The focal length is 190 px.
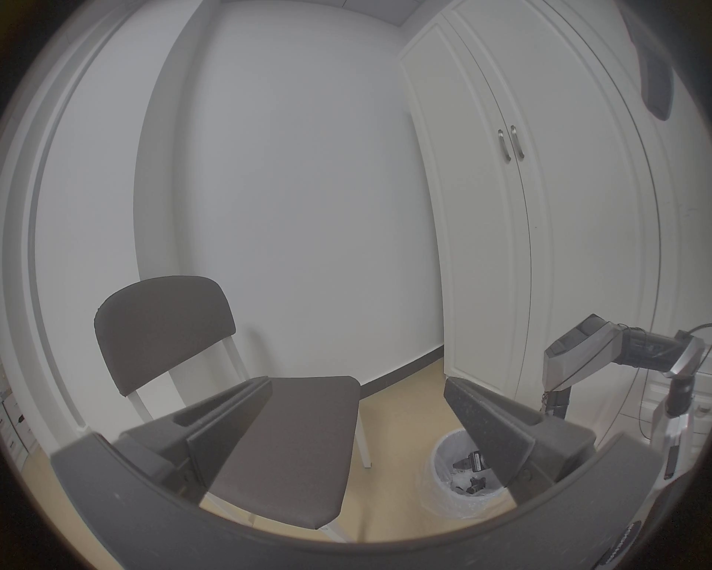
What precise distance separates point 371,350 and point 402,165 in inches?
39.86

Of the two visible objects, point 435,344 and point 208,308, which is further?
point 435,344

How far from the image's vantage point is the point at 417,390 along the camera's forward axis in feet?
3.115

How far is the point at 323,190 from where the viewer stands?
776 mm

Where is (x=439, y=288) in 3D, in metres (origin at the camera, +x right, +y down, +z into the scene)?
(0.519, 0.019, 1.113)

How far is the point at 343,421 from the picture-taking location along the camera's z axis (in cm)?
34.8

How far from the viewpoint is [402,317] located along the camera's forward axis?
1016mm

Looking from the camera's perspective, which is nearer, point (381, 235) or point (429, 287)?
point (381, 235)

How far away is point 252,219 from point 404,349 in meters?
1.000

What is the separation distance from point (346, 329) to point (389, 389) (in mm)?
473

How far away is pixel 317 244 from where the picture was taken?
792mm

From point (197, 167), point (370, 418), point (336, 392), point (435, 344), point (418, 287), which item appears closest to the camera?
point (336, 392)

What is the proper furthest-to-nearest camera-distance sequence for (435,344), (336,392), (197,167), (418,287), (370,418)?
(435,344), (418,287), (370,418), (197,167), (336,392)

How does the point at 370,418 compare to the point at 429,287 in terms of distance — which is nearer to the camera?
the point at 370,418

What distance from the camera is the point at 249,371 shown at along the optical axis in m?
0.712

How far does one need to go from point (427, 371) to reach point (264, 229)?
3.874 ft

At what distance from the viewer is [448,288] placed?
0.798 metres

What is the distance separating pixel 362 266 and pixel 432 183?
0.487 m

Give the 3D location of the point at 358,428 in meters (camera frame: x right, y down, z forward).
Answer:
(0.009, 0.455, 0.519)

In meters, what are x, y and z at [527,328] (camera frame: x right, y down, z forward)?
(0.576, 0.147, 0.494)

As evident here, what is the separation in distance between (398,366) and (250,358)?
30.64 inches

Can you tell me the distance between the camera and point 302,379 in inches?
20.28

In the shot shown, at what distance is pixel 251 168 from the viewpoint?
0.642 meters
